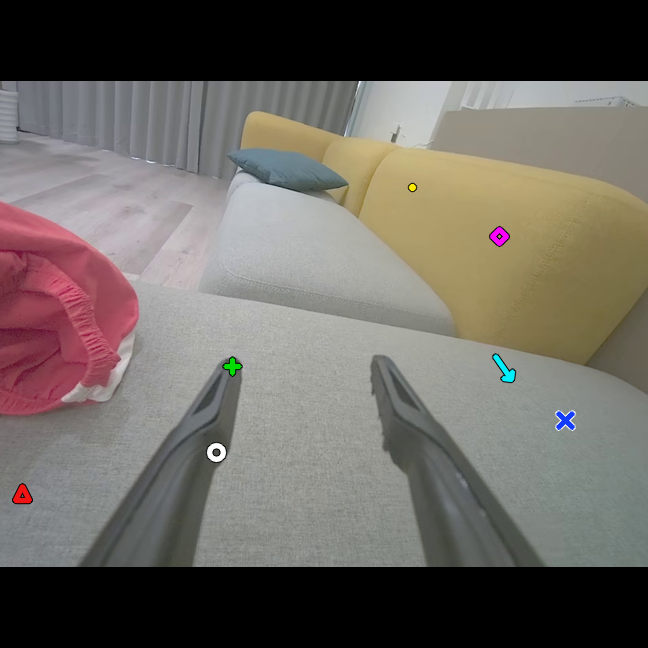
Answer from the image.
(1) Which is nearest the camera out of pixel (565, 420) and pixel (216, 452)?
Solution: Pixel (216, 452).
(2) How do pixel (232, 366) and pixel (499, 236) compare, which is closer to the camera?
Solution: Pixel (232, 366).
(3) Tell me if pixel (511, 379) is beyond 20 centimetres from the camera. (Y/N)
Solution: Y.
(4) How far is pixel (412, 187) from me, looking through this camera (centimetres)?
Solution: About 119.4 centimetres.
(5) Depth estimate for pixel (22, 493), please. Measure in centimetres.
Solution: About 16.7 centimetres.
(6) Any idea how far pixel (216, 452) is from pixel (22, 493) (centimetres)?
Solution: About 18.2 centimetres.
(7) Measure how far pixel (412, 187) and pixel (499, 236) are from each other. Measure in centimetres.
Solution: About 52.8 centimetres.
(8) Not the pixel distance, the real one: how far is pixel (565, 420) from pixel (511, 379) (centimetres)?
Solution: About 7.8 centimetres.
